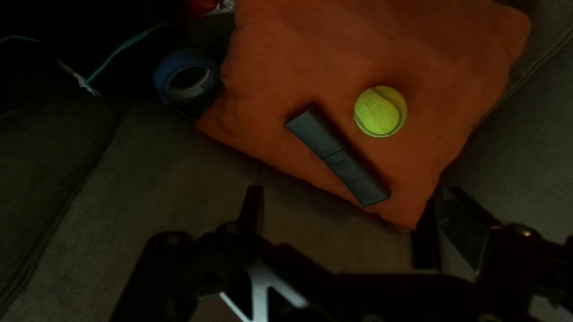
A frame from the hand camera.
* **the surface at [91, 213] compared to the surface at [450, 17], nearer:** The surface at [450, 17].
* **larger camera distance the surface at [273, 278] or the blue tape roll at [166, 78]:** The blue tape roll at [166, 78].
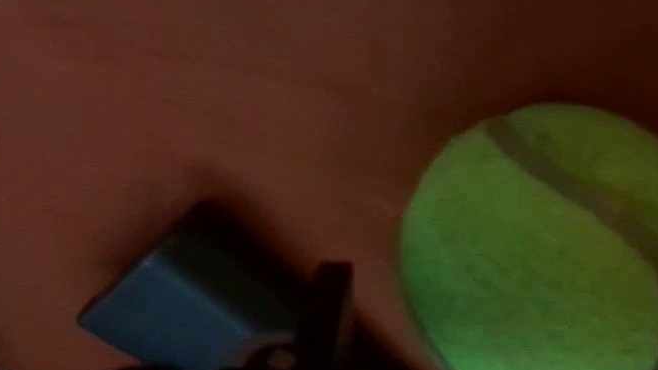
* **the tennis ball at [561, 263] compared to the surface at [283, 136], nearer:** The tennis ball at [561, 263].
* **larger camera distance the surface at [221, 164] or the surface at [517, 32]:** The surface at [221, 164].
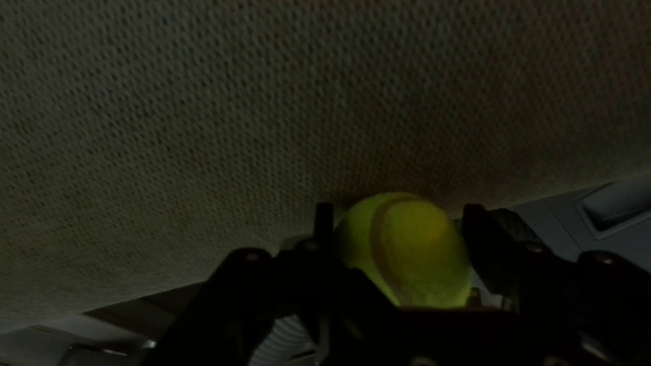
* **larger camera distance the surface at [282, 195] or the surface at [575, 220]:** The surface at [575, 220].
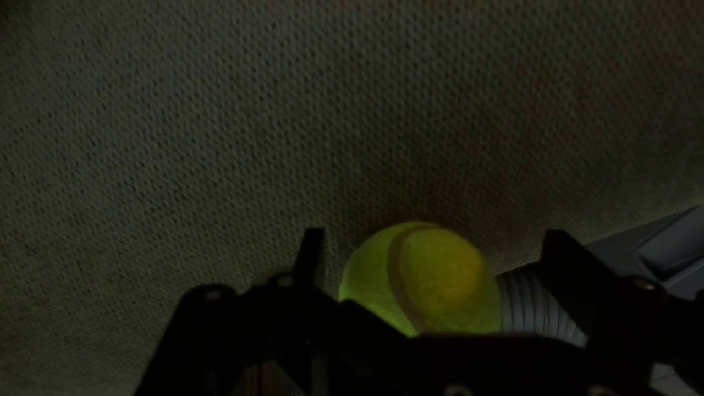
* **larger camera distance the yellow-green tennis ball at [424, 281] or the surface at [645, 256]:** The surface at [645, 256].
